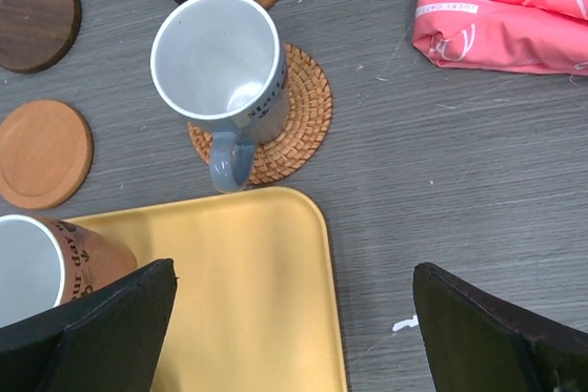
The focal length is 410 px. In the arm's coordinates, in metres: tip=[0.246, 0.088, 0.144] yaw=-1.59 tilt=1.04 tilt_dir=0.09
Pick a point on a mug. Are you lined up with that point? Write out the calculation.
Mug: pixel (218, 63)
Spot straight below the gripper: (331, 277)
Offset right in the picture ≈ -0.065 m
Offset up in the picture ≈ 0.134 m
Picture right, in the arm's axes = (cos(yaw), sin(yaw)) = (cos(-1.59), sin(-1.59)) = (-0.019, -1.000)
Picture up, in the arm's axes = (-sin(yaw), cos(yaw)) = (1.000, -0.019)
Move = offset right × picture right + offset up × picture up = -0.065 × (-0.019, -1.000) + 0.134 × (1.000, -0.019) = (0.135, 0.062) m
Target = tip + move = (0.246, 0.088) + (0.135, 0.062) = (0.381, 0.150) m
Length of the move = √(0.135² + 0.062²) = 0.149 m
Lined up (within 0.02 m)? 0.149 ≥ 0.02, so no
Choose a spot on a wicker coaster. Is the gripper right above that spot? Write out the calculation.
Wicker coaster: pixel (279, 158)
Spot straight below the gripper: (331, 277)
Offset right in the picture ≈ -0.036 m
Offset up in the picture ≈ 0.082 m
Picture right, in the arm's axes = (cos(yaw), sin(yaw)) = (cos(-1.59), sin(-1.59)) = (-0.019, -1.000)
Picture up, in the arm's axes = (-sin(yaw), cos(yaw)) = (1.000, -0.019)
Move = offset right × picture right + offset up × picture up = -0.036 × (-0.019, -1.000) + 0.082 × (1.000, -0.019) = (0.083, 0.034) m
Target = tip + move = (0.246, 0.088) + (0.083, 0.034) = (0.329, 0.122) m
Length of the move = √(0.083² + 0.034²) = 0.090 m
Lined up (within 0.02 m)? 0.090 ≥ 0.02, so no
